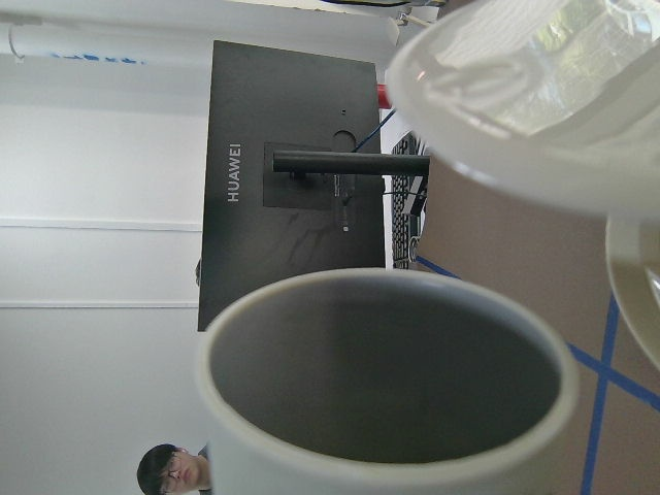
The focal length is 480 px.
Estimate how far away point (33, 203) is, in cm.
243.0
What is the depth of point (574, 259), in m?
0.397
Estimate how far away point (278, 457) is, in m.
0.082
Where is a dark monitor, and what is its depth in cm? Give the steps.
Pixel: (275, 226)
Endpoints: (206, 185), (381, 194)
Span in pixels = √((381 − 206)² + (194 − 185)²) = 175 px
Real span ≈ 31.1 cm
Depth = focal length × real span ÷ span in pixels = 480 × 31.1 ÷ 175 = 85.3 cm
